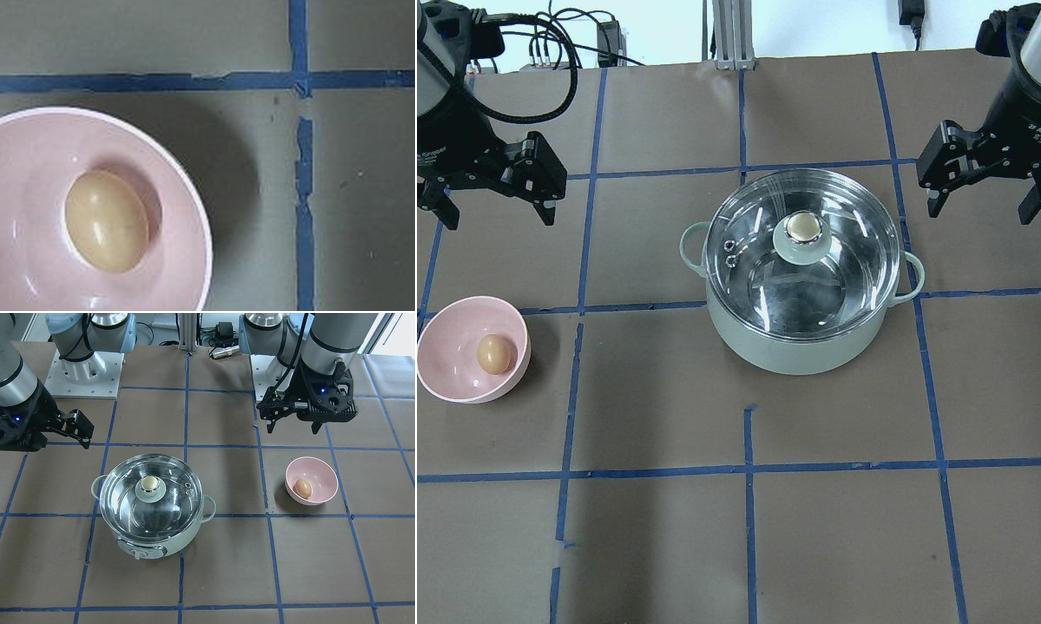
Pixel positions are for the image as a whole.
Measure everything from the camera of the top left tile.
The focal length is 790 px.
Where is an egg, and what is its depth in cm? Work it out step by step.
Pixel: (110, 222)
Edge pixels: (107, 172), (107, 272)
Apparent span = 272 − 172 = 100 px
Physical span ≈ 5.5 cm
Depth = focal length × physical span / apparent span = 790 × 5.5 / 100 = 43.5 cm
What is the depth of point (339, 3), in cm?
44.6
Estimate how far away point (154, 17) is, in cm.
44.8
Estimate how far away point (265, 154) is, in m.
0.458
